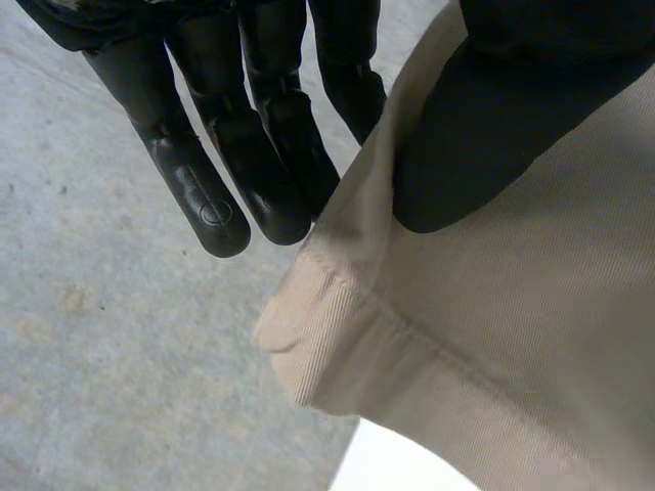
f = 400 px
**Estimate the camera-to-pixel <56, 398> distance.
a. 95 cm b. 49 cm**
b

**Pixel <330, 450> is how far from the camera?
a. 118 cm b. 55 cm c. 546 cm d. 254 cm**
b

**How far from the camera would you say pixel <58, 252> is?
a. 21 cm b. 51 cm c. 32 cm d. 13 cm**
b

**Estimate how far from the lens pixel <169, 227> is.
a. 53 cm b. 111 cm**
a

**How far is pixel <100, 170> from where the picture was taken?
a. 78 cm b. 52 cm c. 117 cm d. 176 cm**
b

